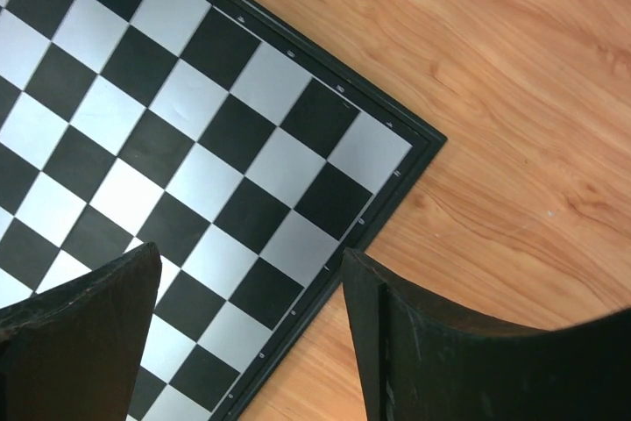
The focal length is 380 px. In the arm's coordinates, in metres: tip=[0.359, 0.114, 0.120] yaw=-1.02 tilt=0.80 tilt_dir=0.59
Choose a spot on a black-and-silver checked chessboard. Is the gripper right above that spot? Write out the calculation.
Black-and-silver checked chessboard: pixel (116, 123)
Where the gripper would land: (261, 227)
Gap right in the picture ~ -0.088 m
Gap up in the picture ~ 0.065 m
Picture right, in the arm's axes = (cos(yaw), sin(yaw)) = (cos(-1.02), sin(-1.02)) = (0.523, -0.852)
Picture up, in the arm's axes = (-sin(yaw), cos(yaw)) = (0.852, 0.523)
Move = gap right * picture right + gap up * picture up = -0.088 * (0.523, -0.852) + 0.065 * (0.852, 0.523) = (0.009, 0.109) m
New position = tip + move = (0.359, 0.114) + (0.009, 0.109) = (0.368, 0.223) m
Length of the move = sqrt(0.009**2 + 0.109**2) = 0.109 m
Lined up (within 0.02 m)? 0.109 >= 0.02, so no
